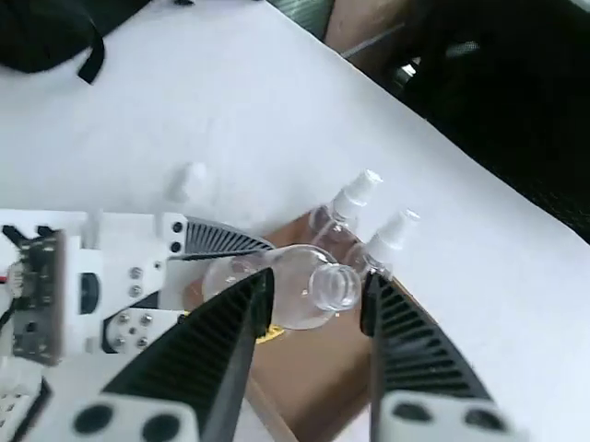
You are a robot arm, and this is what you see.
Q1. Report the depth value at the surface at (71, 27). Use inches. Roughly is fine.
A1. The camera is 19 in from the surface at (71, 27).

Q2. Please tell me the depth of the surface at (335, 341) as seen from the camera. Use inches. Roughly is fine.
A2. It's 15 in away.

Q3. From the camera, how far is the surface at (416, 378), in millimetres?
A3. Close to 85 mm.

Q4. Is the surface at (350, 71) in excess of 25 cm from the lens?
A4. Yes.

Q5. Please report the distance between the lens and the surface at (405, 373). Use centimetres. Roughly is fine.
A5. Close to 9 cm.

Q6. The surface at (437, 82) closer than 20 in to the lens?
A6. No.

